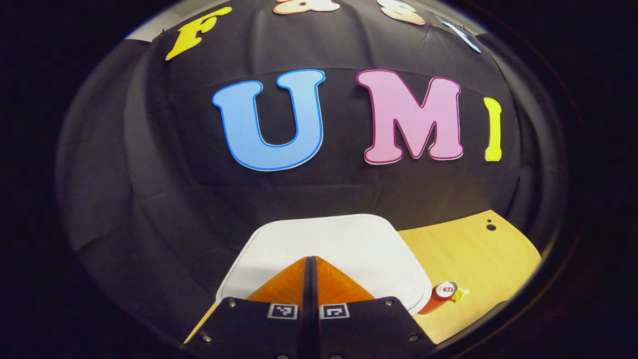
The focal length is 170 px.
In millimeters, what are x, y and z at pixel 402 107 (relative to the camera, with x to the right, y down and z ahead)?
(235, -227, 401)

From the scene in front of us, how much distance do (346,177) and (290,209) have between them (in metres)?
0.212

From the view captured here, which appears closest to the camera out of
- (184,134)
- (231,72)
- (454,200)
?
(231,72)

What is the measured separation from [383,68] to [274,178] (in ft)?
1.610

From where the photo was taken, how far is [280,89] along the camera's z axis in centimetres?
38.9

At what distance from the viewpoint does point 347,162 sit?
1.548 ft

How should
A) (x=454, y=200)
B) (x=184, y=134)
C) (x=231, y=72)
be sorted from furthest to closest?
1. (x=454, y=200)
2. (x=184, y=134)
3. (x=231, y=72)

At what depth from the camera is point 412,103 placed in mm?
392

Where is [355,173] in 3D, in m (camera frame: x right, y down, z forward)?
(0.106, -0.018, 0.487)

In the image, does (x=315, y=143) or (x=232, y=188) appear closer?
(x=315, y=143)

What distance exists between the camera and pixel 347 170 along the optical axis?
0.482m

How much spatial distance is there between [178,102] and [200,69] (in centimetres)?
14.7

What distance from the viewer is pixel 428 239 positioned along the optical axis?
1.708ft

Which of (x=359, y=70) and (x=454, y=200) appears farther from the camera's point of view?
(x=454, y=200)

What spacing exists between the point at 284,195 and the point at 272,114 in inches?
10.65

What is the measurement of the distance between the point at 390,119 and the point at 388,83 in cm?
12.2

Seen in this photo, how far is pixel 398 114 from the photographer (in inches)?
16.11

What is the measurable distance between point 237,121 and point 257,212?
0.340 meters

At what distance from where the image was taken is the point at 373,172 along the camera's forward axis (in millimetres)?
484

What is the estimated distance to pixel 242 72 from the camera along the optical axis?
0.364 meters

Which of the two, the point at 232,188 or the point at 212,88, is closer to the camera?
the point at 212,88

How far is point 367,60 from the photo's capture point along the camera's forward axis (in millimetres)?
359

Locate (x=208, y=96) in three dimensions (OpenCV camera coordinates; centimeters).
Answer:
(-32.9, -28.8, 38.0)
